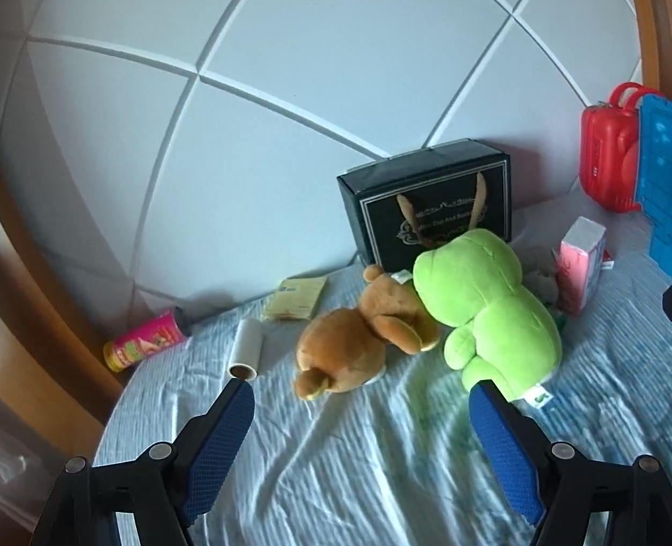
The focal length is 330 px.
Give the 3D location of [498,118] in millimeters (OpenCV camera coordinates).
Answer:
(320, -321, 558)

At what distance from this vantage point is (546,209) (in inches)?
24.36

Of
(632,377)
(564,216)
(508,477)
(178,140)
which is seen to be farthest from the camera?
(564,216)

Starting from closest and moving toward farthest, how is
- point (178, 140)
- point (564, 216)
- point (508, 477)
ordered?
point (508, 477) → point (178, 140) → point (564, 216)

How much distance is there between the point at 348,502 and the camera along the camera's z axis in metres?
0.297

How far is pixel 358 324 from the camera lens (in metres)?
0.383

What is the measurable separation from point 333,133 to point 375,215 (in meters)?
0.173

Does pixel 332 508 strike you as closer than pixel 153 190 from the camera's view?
Yes

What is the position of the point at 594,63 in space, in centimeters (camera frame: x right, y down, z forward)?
(60.5, -53.0, 49.1)

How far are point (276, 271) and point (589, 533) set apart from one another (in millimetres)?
657

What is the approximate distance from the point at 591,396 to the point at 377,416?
0.895ft

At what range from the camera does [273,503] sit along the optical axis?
31.4 cm

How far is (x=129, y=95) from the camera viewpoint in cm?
41.6

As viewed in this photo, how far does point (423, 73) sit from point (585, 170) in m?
0.423

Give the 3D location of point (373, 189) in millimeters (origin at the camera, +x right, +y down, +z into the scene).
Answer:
(54, -123, 473)

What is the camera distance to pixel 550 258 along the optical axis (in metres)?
0.397

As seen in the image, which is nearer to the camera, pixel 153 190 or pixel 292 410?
pixel 292 410

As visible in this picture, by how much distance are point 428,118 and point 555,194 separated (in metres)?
0.406

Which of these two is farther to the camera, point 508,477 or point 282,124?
point 282,124

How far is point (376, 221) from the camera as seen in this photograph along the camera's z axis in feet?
1.626

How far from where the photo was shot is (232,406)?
0.097 metres

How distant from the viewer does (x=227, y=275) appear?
0.638 m

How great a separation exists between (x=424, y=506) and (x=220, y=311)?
55.2 cm
